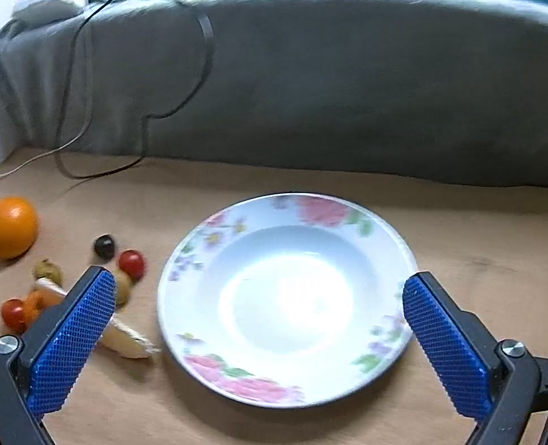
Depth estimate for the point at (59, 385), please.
The camera is 68 millimetres from the point at (59, 385).

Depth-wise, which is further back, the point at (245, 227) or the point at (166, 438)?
I think the point at (245, 227).

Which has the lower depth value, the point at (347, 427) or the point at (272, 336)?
The point at (347, 427) sits closer.

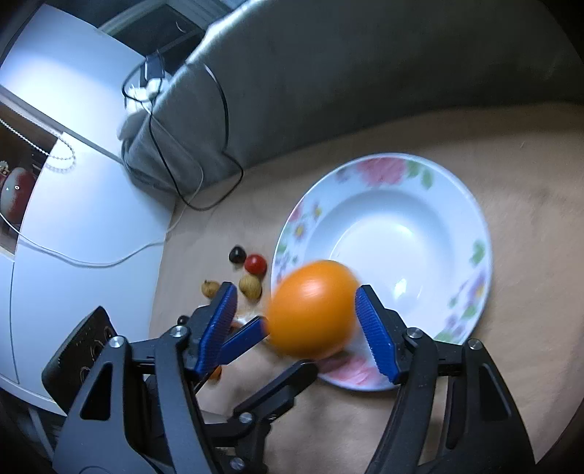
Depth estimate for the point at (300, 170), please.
The camera is 276 millimetres from the point at (300, 170).

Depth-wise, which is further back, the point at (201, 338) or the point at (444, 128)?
I think the point at (444, 128).

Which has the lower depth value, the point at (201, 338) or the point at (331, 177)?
The point at (201, 338) sits closer.

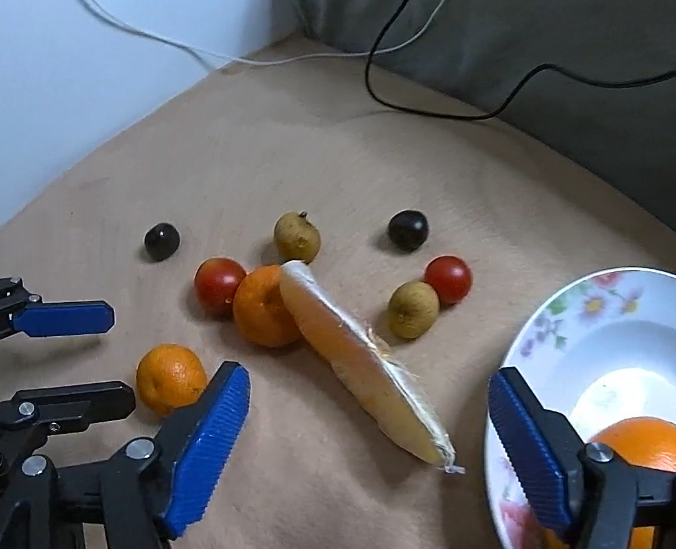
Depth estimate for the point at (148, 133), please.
The camera is 340 millimetres from the point at (148, 133).

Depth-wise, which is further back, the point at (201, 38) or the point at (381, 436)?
I think the point at (201, 38).

